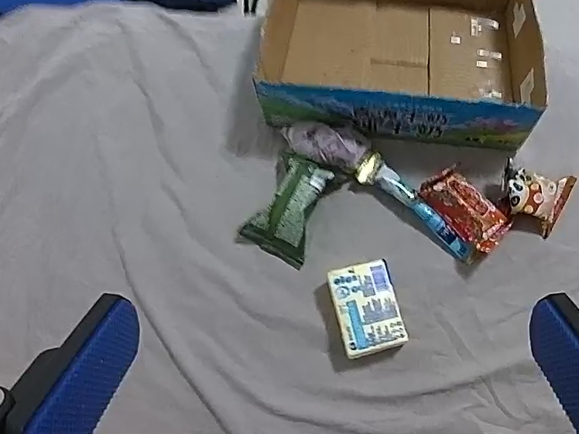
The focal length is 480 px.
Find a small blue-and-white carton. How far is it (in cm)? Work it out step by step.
Pixel: (367, 309)
Edges: (336, 317), (397, 300)
Span in pixels = √((397 - 336)² + (317 - 300)²) = 63 px
Physical span ≈ 6.1 cm
Depth = focal length · physical span / span in pixels = 480 · 6.1 / 63 = 46.5 cm
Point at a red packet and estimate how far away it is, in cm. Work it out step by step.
Pixel: (466, 208)
Edges: (433, 176), (499, 241)
Span in pixels = √((499 - 433)² + (241 - 176)²) = 93 px
Physical span ≈ 10.2 cm
Depth = focal length · physical span / span in pixels = 480 · 10.2 / 93 = 52.6 cm
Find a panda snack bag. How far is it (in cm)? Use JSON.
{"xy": [539, 196], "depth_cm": 49.0}
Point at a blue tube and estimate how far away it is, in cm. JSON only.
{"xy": [419, 212], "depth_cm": 51.1}
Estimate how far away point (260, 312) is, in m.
0.471
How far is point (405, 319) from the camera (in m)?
0.469
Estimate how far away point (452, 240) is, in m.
0.502
